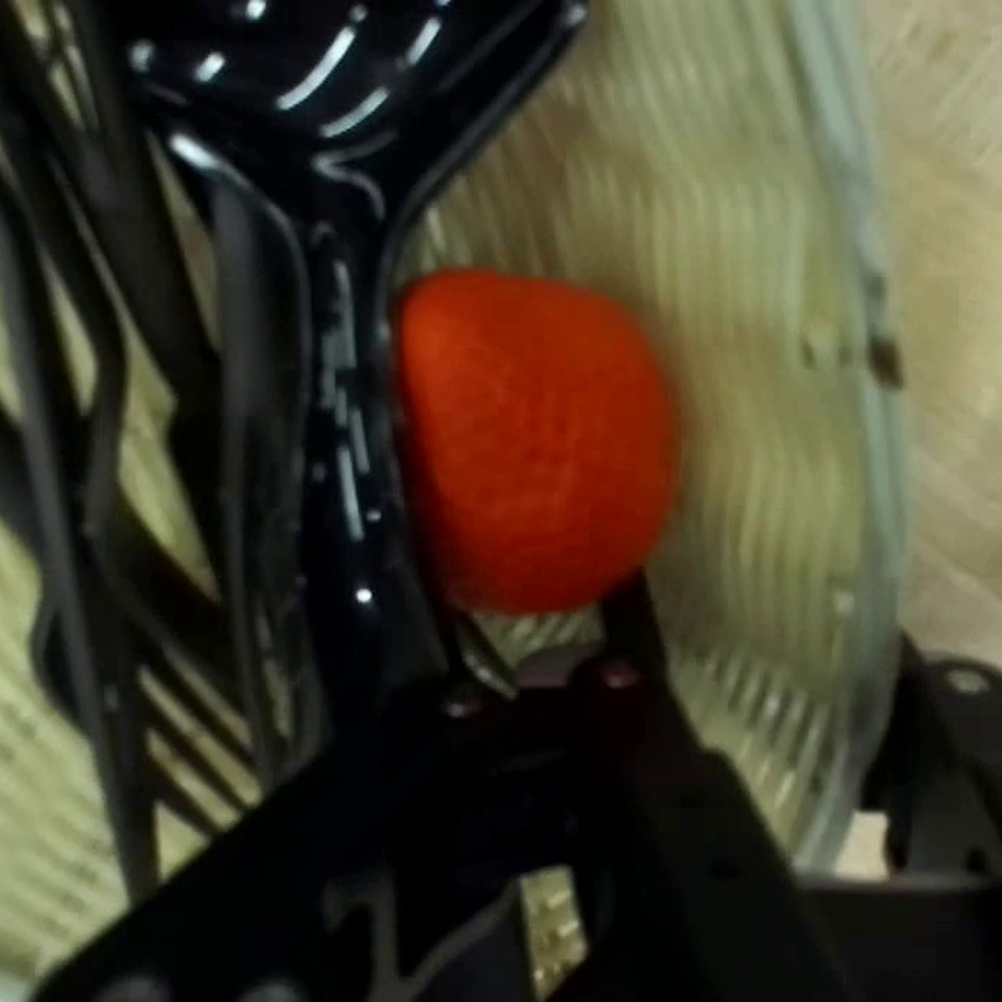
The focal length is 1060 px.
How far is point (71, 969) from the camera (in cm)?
8.1
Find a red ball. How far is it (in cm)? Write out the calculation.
Position in the image: (539, 439)
Endpoints: (525, 278), (561, 612)
Apparent span = √((561 - 525)² + (612 - 278)²) = 336 px
True span ≈ 4.6 cm
Distance from the camera = focal length · true span / apparent span = 1060 · 4.6 / 336 = 14.5 cm
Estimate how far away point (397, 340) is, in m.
0.132
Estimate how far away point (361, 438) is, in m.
0.133
